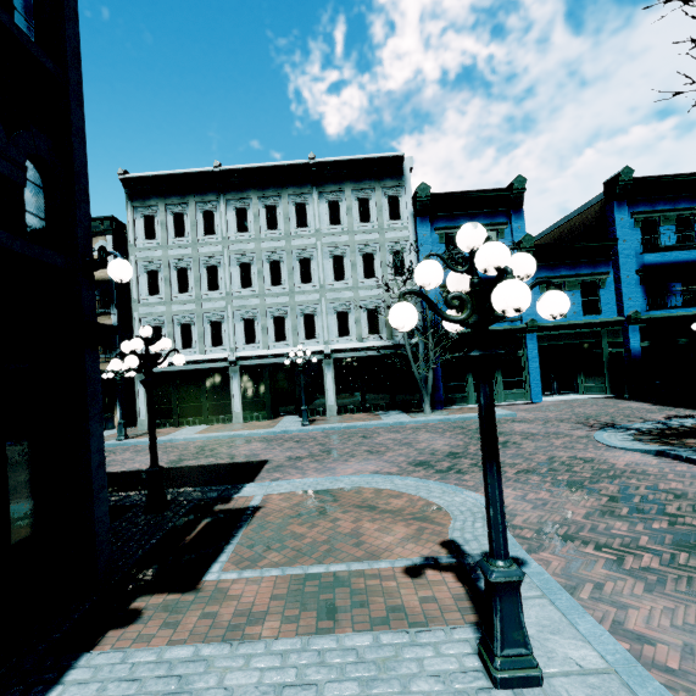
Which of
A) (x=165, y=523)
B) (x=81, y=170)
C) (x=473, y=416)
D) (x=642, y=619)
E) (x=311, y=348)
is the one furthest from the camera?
(x=311, y=348)

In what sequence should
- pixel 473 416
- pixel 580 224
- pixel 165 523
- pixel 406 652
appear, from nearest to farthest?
pixel 406 652 → pixel 165 523 → pixel 473 416 → pixel 580 224

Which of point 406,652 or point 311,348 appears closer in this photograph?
point 406,652

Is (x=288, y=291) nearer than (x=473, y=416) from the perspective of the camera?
No

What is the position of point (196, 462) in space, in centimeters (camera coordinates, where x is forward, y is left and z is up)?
(1225, 487, -367)

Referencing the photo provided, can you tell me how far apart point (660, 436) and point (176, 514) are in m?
12.9

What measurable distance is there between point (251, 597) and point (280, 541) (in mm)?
1426

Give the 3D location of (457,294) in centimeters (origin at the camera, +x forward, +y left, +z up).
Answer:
(331, -91, 45)

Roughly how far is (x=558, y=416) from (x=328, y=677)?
51.6ft

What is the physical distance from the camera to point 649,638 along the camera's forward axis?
12.1 ft

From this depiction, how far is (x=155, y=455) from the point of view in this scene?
24.7 ft

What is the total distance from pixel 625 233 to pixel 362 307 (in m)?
14.3

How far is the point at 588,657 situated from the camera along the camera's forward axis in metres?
3.30

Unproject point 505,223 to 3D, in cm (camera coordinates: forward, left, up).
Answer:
(2075, -811, 647)

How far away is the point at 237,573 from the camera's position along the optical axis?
497cm

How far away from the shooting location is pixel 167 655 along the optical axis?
3.55m

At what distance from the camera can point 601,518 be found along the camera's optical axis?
6318 mm

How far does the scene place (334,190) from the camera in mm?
21094

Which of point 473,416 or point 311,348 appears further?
point 311,348

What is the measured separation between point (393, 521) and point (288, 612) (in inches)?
106

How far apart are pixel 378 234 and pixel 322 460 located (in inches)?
536

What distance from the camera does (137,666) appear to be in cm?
343

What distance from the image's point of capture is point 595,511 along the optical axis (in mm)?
6615
